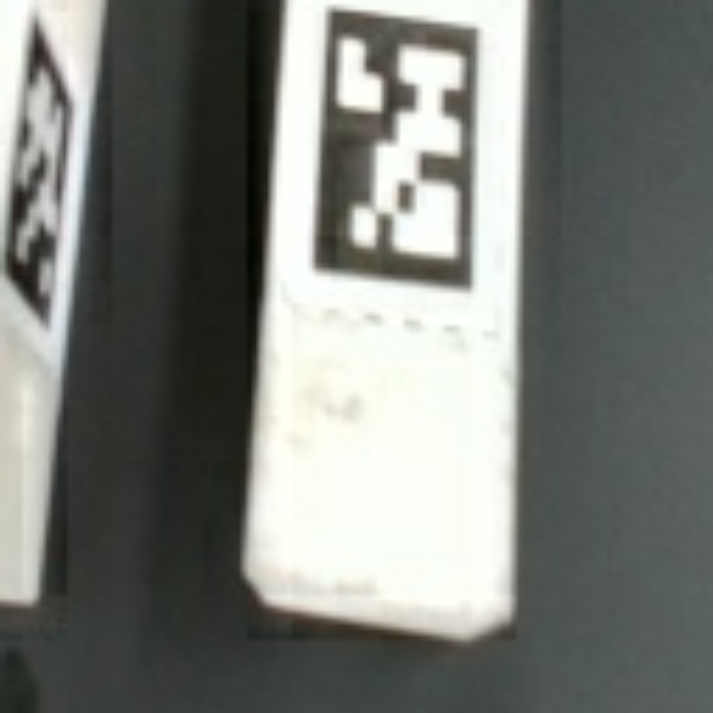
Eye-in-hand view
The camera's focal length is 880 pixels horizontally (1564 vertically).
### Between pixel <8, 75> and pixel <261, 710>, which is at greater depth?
Pixel <261, 710>.

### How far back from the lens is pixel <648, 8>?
14.3 cm.

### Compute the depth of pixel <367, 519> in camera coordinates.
10.0 cm.

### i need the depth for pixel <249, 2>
14.0 cm.

